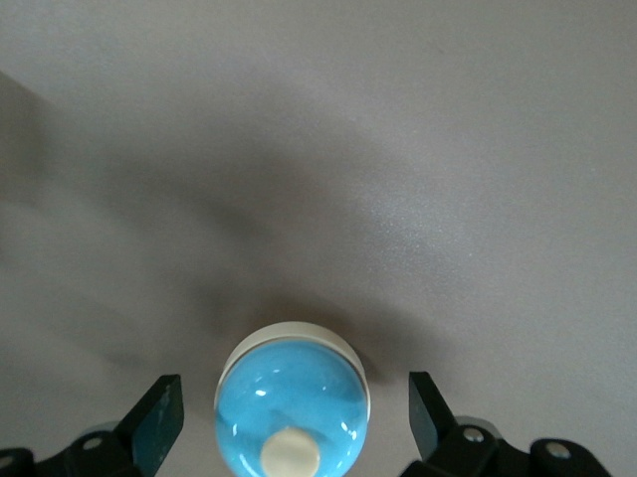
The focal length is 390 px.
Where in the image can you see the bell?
[289,384]

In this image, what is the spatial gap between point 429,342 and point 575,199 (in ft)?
0.274

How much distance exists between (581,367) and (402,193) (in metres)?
0.110

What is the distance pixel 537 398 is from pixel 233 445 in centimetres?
13.0

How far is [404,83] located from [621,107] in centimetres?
8.7

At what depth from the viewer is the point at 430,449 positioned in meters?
0.118

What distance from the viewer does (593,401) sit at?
16.7 centimetres

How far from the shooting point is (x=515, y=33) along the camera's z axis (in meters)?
0.146

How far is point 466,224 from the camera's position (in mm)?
155

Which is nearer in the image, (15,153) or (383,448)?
(15,153)

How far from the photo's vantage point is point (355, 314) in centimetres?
16.0

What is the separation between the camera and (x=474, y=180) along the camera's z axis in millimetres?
153

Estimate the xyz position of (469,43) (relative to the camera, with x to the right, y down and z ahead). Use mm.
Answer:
(57, -75, 146)

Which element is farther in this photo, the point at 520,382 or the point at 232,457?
the point at 520,382

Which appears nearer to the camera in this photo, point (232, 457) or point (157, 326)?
point (232, 457)

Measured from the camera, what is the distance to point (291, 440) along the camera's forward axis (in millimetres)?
124

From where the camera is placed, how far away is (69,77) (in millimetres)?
144

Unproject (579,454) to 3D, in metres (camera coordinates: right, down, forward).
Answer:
(0.063, 0.052, 0.093)
